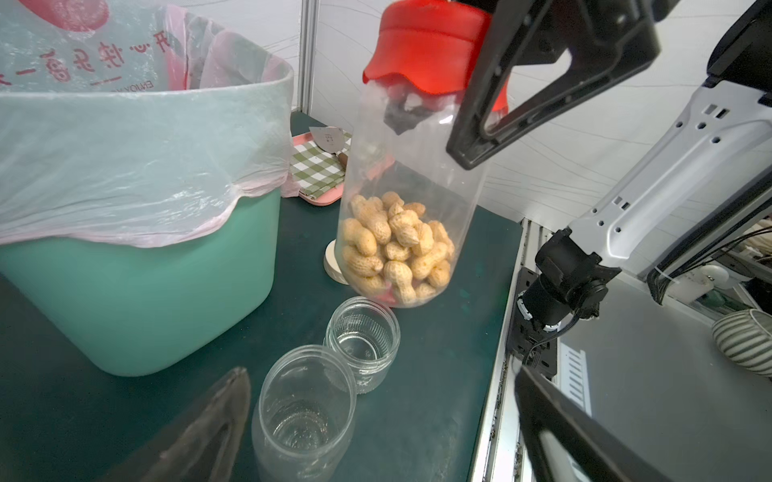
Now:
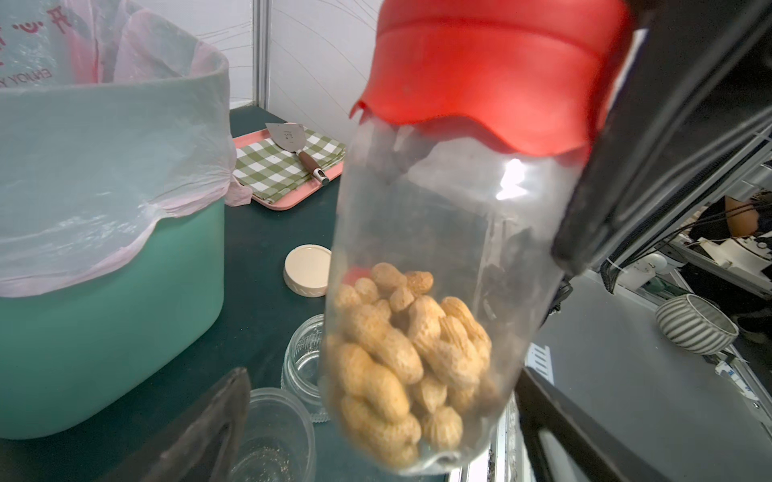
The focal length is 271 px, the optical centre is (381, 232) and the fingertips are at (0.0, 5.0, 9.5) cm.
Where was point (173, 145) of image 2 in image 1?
[252, 138]
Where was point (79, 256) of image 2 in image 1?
[185, 221]
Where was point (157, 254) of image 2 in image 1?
[235, 228]
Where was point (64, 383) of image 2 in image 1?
[158, 331]
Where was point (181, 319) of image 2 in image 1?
[241, 290]
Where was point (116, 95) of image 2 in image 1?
[208, 98]
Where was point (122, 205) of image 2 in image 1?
[215, 184]
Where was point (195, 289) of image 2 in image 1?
[255, 265]
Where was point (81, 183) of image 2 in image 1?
[190, 164]
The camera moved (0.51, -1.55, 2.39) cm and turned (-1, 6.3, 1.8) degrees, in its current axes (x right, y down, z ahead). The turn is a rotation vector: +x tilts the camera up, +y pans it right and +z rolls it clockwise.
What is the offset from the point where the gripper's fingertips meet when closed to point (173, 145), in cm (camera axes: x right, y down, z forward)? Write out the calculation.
In image 1: (252, 138)
Lens distortion: small
With the camera's turn undone = (252, 138) rotated by (1, -6.3, -1.8) degrees = (209, 131)
Disparity in x = 209 − 173 = 36 px
Pixels from centre = 209 − 381 = -172 px
Depth = (focal length × move right − pixels from centre × move ahead) / disparity = (271 × 0.51 − (-172) × 2.39) / 36 = (138.21 − (-411.08)) / 36 = 549.29 / 36 = 15.3 cm
Right of the camera ≈ -11.8 cm
Down from the camera ≈ -4.6 cm
From the fingertips = (right, down, depth) − fingertips = (-11.8, -4.6, 15.3) − (0.0, 5.0, 9.5) = (-11.8, -9.6, 5.8) cm
Would closing now pinch that exact spot? no
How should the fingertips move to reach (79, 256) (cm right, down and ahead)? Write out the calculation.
In image 1: (185, 221)
Lens distortion: small
With the camera's turn undone = (185, 221) rotated by (1, -6.3, -1.8) degrees = (135, 222)
Disparity in x = 135 − 79 = 56 px
Pixels from centre = 135 − 381 = -246 px
Depth = (focal length × move right − pixels from centre × move ahead) / disparity = (271 × 0.51 − (-246) × 2.39) / 56 = (138.21 − (-587.94)) / 56 = 726.15 / 56 = 13.0 cm
Right of the camera = (x − centre x) × depth / focal length = (79 − 381) × 13.0 / 271 = -14.5 cm
Down from the camera = (y − centre y) × depth / focal length = (256 − 232) × 13.0 / 271 = 1.2 cm
From the fingertips = (right, down, depth) − fingertips = (-14.5, 1.2, 13.0) − (0.0, 5.0, 9.5) = (-14.5, -3.8, 3.5) cm
Would closing now pinch that exact spot? no
